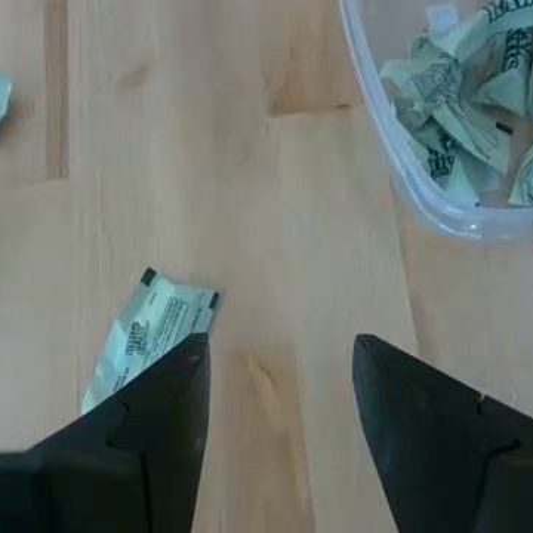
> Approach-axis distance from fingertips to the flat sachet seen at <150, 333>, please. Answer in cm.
6.4 cm
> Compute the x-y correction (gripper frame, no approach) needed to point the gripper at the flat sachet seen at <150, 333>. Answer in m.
0.044 m to the left, then 0.028 m down
